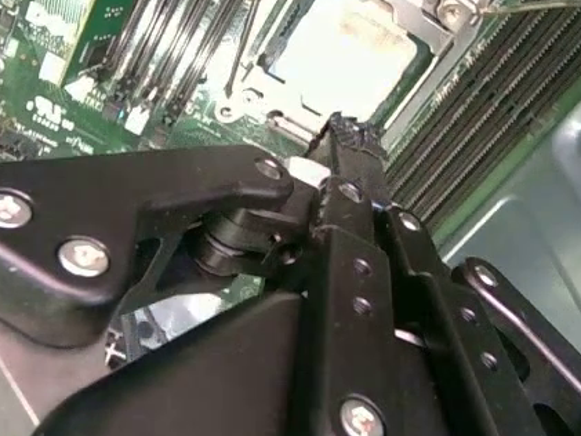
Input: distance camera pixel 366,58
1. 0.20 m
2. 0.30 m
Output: 1. 0.20 m
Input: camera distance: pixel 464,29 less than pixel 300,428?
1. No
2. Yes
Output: 1. No
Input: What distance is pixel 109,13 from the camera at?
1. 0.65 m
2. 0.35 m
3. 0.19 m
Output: 3. 0.19 m
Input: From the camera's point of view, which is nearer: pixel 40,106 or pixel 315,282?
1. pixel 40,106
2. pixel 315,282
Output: 2. pixel 315,282
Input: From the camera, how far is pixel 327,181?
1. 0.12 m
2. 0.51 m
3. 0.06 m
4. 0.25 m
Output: 1. 0.12 m
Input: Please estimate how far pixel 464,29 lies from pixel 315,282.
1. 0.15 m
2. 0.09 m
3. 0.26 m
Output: 1. 0.15 m
